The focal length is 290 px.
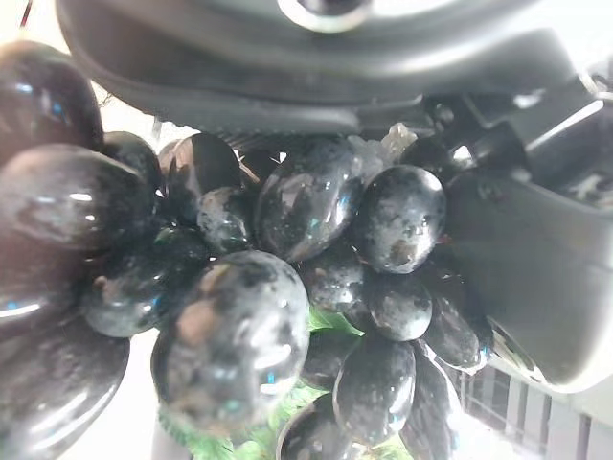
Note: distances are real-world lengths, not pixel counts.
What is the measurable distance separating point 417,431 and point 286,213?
7.6 centimetres

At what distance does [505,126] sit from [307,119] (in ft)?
0.138

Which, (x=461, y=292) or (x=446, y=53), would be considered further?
(x=461, y=292)

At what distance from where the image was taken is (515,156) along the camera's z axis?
64 mm

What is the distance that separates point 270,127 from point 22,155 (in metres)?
0.055

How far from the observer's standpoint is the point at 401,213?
0.071m

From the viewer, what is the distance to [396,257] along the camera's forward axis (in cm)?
7.2

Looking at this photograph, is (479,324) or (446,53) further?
(479,324)

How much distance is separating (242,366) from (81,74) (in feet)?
0.273

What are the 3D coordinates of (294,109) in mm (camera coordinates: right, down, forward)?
(-5, -27, 61)

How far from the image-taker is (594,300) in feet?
0.203

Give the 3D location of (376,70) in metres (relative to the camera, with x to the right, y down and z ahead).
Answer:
(0.011, -0.031, 0.054)

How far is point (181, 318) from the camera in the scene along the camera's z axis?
65 mm

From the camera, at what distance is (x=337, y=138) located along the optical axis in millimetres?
70

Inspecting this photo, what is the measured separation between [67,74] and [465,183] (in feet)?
0.337

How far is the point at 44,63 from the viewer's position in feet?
0.224

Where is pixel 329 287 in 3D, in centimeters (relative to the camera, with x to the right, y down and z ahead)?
(0.2, 1.3, 7.8)

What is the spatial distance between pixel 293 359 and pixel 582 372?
0.230 ft

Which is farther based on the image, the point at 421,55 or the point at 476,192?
the point at 476,192

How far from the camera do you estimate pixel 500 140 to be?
0.064 meters

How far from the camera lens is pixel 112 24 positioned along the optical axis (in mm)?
48
